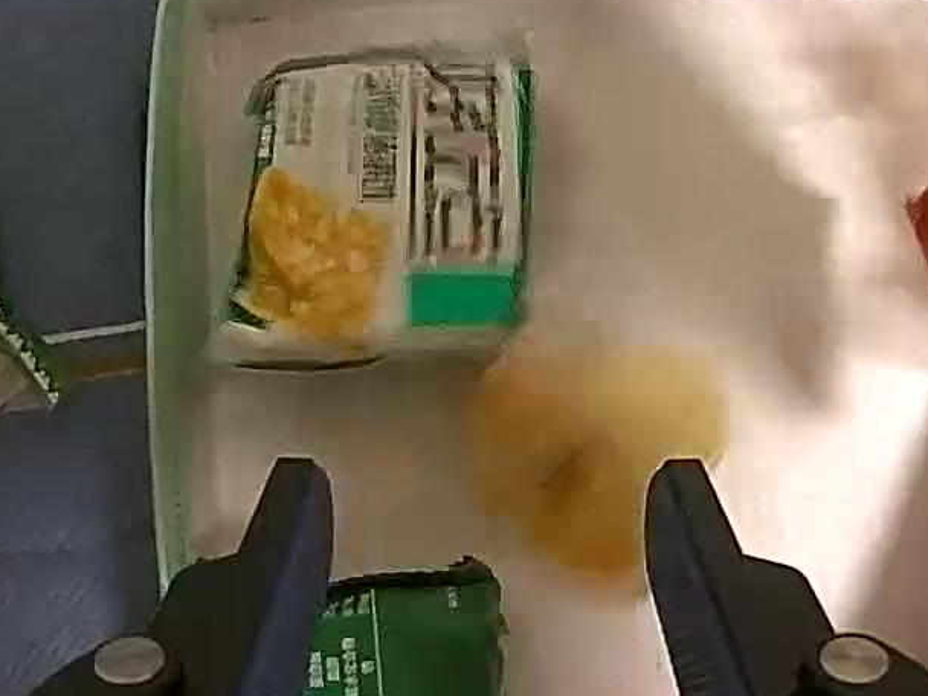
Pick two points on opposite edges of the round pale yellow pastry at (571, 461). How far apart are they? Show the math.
Physical size: about 4.5 cm
Edges: (525, 535), (645, 347)
Size in pixels = sqrt((645 - 525)^2 + (535 - 347)^2) = 223 px
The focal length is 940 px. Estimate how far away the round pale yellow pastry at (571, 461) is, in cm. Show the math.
Distance from the camera = focal length * physical size / size in pixels = 940 * 4.5 / 223 = 19.0 cm
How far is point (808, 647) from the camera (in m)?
0.08
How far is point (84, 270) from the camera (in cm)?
19.1
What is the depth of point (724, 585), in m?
0.09
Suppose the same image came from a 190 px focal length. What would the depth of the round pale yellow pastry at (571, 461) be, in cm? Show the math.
Distance from the camera = focal length * physical size / size in pixels = 190 * 4.5 / 223 = 3.8 cm
